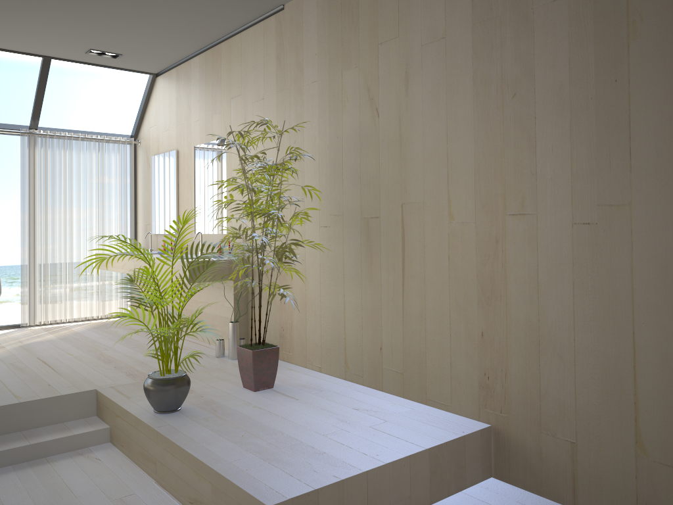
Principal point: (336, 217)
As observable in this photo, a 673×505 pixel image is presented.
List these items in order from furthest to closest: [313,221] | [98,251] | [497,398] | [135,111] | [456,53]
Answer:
[135,111], [98,251], [313,221], [456,53], [497,398]

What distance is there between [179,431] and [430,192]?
1.86 metres

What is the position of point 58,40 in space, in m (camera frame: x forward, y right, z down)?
(5.29, -2.52, -1.61)

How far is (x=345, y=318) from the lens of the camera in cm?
392

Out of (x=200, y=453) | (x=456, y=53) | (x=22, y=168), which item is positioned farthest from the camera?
(x=22, y=168)

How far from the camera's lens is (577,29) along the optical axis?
104 inches

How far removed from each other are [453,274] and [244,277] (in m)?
2.23

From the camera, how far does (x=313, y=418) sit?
10.3 feet

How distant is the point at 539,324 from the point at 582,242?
0.45 metres

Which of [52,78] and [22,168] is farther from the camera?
[52,78]

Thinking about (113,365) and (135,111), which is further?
(135,111)

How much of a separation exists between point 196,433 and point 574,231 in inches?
81.8

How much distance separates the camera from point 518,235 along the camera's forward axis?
288 cm

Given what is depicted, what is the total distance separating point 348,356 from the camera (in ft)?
12.8

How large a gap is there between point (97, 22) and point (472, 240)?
3668mm

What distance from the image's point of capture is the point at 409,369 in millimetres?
3460

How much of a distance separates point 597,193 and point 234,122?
3335 millimetres

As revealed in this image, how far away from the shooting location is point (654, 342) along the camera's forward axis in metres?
2.38

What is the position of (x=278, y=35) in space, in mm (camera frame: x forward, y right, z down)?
(4568, -457, -1431)

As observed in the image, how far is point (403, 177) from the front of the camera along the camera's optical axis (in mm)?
3497

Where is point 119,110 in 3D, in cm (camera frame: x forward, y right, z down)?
(1621, -605, -299)

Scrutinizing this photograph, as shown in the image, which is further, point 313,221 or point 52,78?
point 52,78

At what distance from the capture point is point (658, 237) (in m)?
2.37
